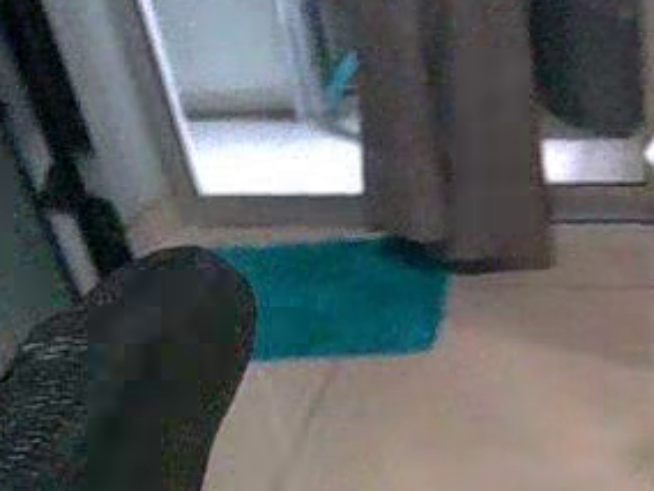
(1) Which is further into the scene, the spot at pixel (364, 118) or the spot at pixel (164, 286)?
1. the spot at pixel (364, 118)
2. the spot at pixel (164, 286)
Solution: 1
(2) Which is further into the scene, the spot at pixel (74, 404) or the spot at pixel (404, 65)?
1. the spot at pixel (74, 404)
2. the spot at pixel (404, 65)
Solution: 2
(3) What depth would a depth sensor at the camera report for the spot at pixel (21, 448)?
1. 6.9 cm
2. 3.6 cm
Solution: 1
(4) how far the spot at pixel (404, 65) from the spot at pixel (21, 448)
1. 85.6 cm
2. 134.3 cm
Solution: 2
